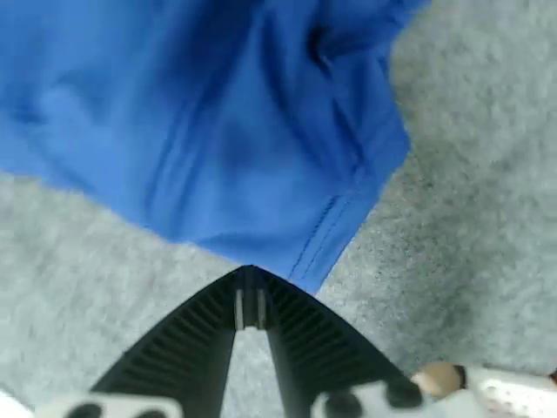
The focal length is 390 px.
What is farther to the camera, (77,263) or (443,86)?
(77,263)

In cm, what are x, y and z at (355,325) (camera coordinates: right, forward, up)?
(4.5, 22.4, -6.6)

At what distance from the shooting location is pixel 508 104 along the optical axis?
179 mm

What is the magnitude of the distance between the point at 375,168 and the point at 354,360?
0.100 m

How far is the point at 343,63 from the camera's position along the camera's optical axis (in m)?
0.165

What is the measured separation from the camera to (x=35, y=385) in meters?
0.239

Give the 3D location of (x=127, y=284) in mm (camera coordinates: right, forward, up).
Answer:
(-80, 212, -40)

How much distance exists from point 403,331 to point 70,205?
19.0 cm

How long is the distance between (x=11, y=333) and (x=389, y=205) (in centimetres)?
22.1

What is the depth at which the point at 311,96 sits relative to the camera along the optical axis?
0.164 metres

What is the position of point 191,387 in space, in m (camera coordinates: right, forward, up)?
(-0.018, 0.083, -0.037)

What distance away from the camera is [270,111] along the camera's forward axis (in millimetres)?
157

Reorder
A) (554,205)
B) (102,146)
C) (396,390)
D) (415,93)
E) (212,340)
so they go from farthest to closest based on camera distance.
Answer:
(554,205)
(415,93)
(102,146)
(212,340)
(396,390)

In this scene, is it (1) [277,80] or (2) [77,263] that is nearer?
(1) [277,80]

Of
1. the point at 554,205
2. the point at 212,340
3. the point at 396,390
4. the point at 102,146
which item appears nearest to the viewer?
the point at 396,390

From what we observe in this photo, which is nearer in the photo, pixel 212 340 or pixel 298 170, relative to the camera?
pixel 212 340

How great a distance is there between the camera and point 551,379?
0.770 feet

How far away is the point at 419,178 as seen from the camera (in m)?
0.192

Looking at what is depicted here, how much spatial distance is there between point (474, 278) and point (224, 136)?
0.508 feet

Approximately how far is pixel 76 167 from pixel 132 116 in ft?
0.123

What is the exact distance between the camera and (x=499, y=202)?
0.197 meters

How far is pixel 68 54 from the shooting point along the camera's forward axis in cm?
15.2

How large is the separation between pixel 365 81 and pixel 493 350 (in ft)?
0.579
